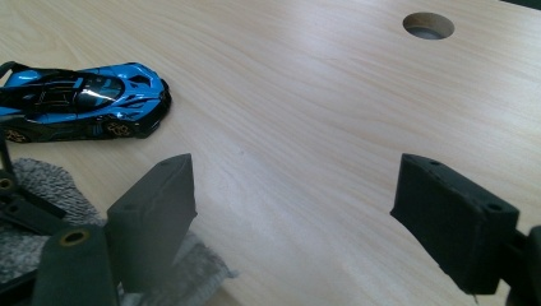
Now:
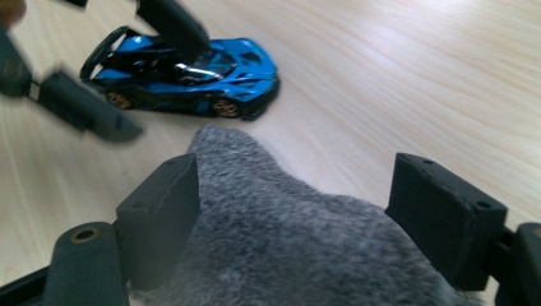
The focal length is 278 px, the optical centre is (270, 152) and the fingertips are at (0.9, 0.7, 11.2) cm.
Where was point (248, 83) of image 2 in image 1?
[136, 104]
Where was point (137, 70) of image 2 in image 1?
[26, 104]
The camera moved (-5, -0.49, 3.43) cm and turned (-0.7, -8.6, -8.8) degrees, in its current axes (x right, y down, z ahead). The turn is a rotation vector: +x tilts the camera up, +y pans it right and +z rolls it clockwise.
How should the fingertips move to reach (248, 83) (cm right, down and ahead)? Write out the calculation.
Match in image 1: (136, 104)
Lens distortion: small
With the camera's turn undone = (136, 104) rotated by (0.7, 8.6, 8.8) degrees = (192, 87)
Shift in x = 192 - 248 = -56 px
Pixels from centre = 192 - 270 = -78 px
Depth = (focal length × move right - pixels from centre × move ahead) / shift = (278 × (-5) - (-78) × 3.43) / (-56) = (-1390 - (-267.54)) / (-56) = -1122.46 / (-56) = 20.0 cm
Right of the camera = (x - centre x) × depth / focal length = (248 - 270) × 20.0 / 278 = -1.6 cm
Down from the camera = (y - centre y) × depth / focal length = (83 - 152) × 20.0 / 278 = -5.0 cm
From the fingertips = (right, down, depth) - fingertips = (-1.6, -5.0, 20.0) - (0.9, 0.7, 11.2) = (-2.5, -5.7, 8.8) cm
Between the fingers? no
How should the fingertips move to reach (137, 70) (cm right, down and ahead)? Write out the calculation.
Match in image 1: (26, 104)
Lens distortion: small
With the camera's turn undone = (26, 104) rotated by (0.7, 8.6, 8.8) degrees = (100, 76)
Shift in x = 100 - 137 = -37 px
Pixels from centre = 100 - 270 = -170 px
Depth = (focal length × move right - pixels from centre × move ahead) / shift = (278 × (-5) - (-170) × 3.43) / (-37) = (-1390 - (-583.1)) / (-37) = -806.9 / (-37) = 21.8 cm
Right of the camera = (x - centre x) × depth / focal length = (137 - 270) × 21.8 / 278 = -10.4 cm
Down from the camera = (y - centre y) × depth / focal length = (70 - 152) × 21.8 / 278 = -6.4 cm
From the fingertips = (right, down, depth) - fingertips = (-10.4, -6.4, 21.8) - (0.9, 0.7, 11.2) = (-11.3, -7.1, 10.6) cm
Between the fingers? no
